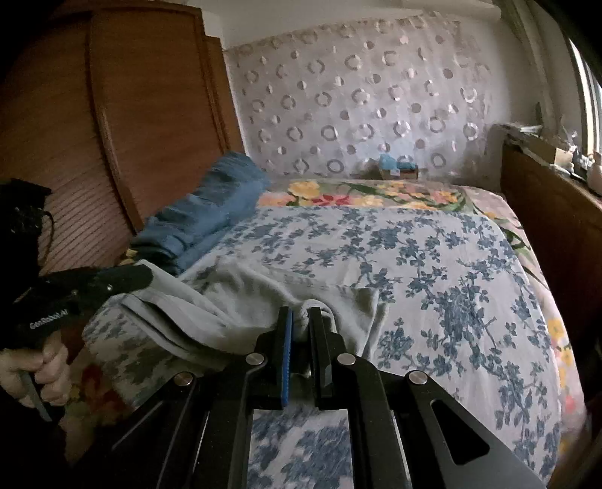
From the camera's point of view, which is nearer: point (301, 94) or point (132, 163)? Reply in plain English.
That would be point (132, 163).

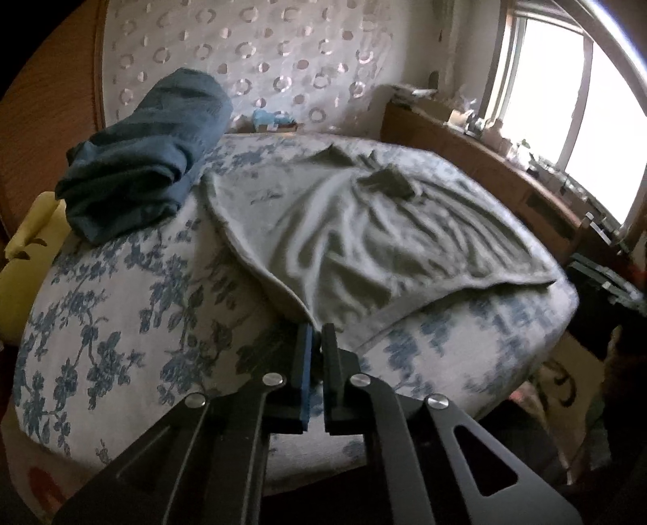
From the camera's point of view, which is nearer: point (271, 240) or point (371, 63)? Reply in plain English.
That would be point (271, 240).

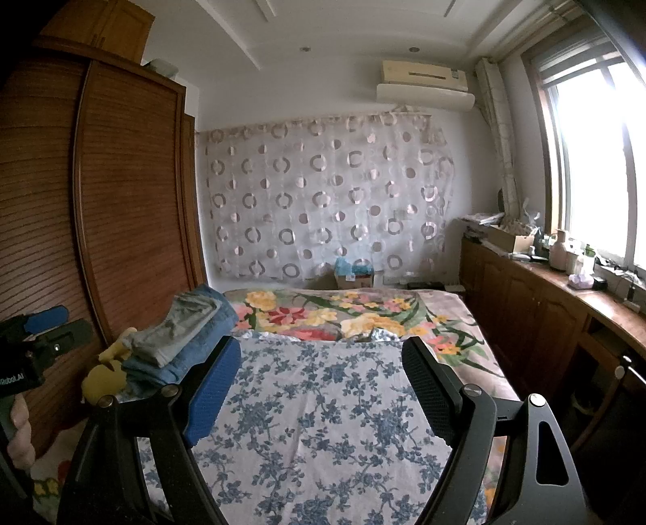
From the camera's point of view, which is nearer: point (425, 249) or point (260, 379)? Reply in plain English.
That would be point (260, 379).

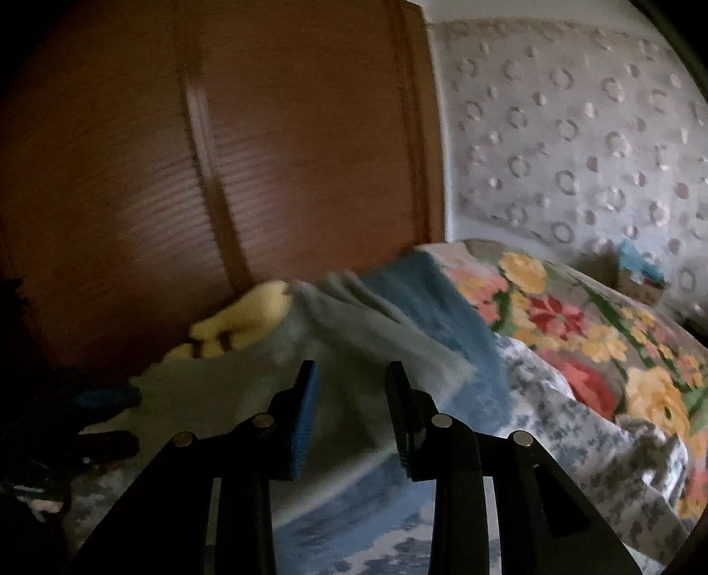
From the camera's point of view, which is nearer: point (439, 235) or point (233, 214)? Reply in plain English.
That would be point (233, 214).

